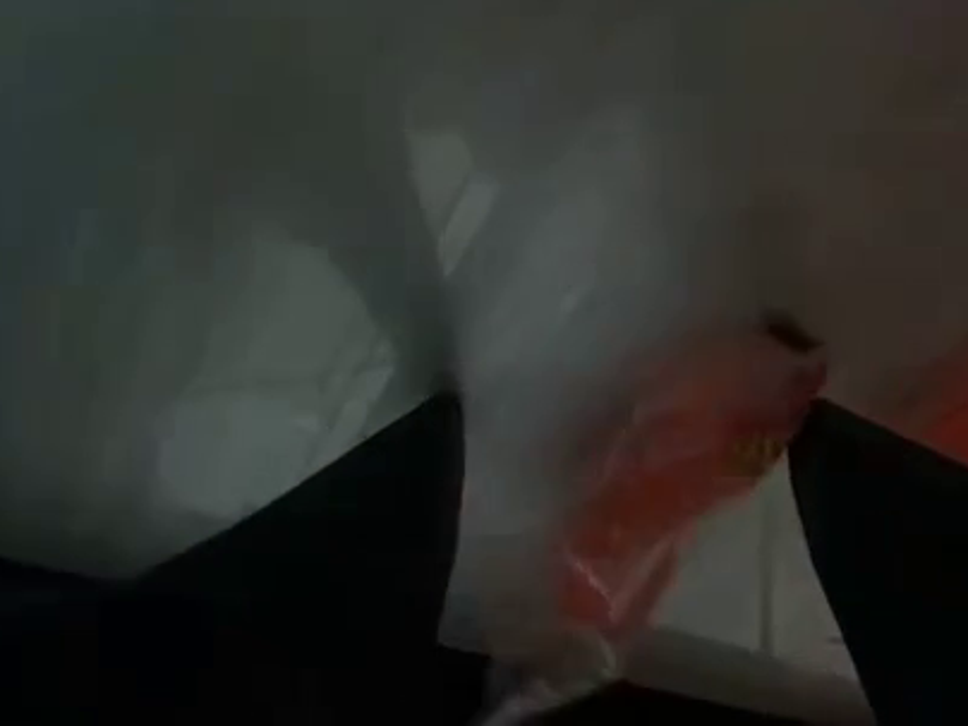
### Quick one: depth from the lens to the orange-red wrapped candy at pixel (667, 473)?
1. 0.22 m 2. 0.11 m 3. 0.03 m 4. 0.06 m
2

